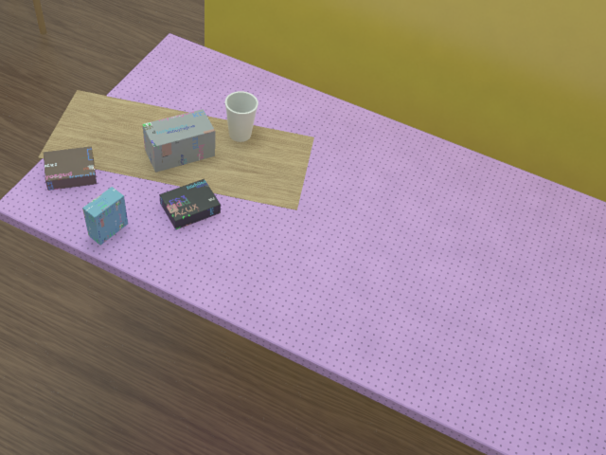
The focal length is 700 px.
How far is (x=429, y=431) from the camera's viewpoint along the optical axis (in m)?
2.021

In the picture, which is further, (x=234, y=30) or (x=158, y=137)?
(x=234, y=30)

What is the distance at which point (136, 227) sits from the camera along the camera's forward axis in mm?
1265

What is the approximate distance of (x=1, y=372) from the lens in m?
1.986

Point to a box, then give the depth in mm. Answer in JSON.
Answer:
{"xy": [105, 215], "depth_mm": 1191}

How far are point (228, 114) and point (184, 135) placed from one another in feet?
0.344

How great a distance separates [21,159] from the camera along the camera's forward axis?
2484 millimetres

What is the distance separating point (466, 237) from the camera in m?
1.334

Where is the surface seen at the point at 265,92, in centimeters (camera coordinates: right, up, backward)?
(-8.2, 29.6, -152.7)

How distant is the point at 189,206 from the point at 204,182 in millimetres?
64

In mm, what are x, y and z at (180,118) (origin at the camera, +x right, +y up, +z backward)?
(-239, 211, -1346)

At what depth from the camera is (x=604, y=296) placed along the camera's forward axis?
128.4cm

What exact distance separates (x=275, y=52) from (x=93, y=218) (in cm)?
78.5

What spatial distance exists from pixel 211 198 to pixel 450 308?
0.474 metres

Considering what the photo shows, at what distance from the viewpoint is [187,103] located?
4.853 feet

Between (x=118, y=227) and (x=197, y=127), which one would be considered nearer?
(x=118, y=227)

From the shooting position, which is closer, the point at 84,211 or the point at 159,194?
the point at 84,211

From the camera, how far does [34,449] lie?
6.108 ft

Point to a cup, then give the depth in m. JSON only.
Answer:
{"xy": [240, 120], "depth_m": 1.369}
